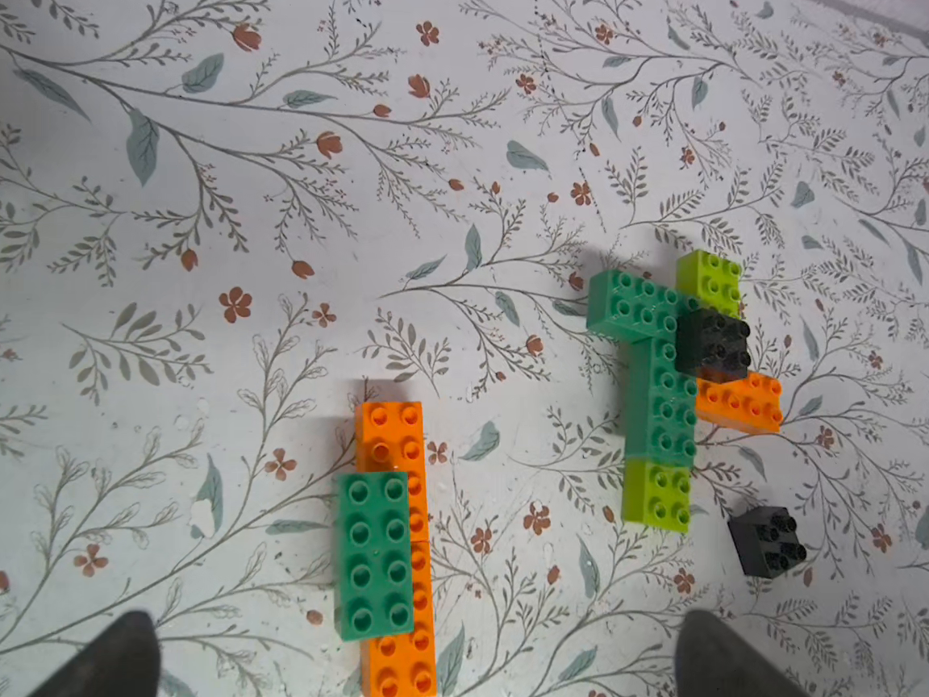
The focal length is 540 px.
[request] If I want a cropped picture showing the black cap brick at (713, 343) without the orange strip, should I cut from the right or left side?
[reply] left
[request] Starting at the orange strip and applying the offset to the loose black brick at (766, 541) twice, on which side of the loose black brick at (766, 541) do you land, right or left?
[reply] right
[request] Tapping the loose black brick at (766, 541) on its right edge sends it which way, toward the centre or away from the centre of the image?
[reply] toward the centre
